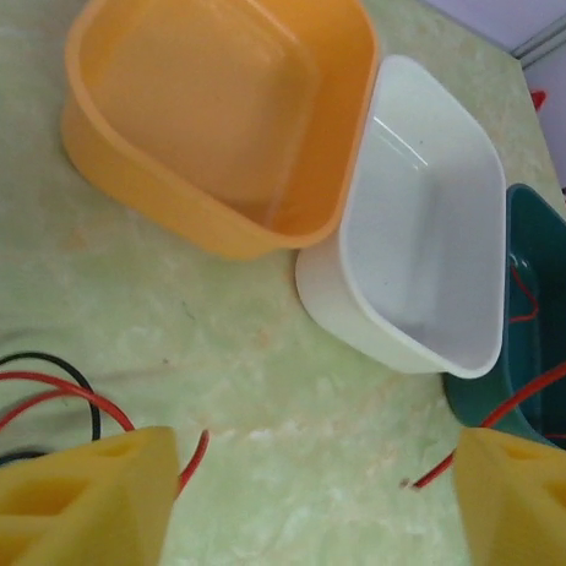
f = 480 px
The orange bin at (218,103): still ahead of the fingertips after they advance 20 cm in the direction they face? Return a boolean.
True
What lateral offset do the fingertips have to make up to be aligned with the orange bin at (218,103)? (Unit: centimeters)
Left 7.0 cm.
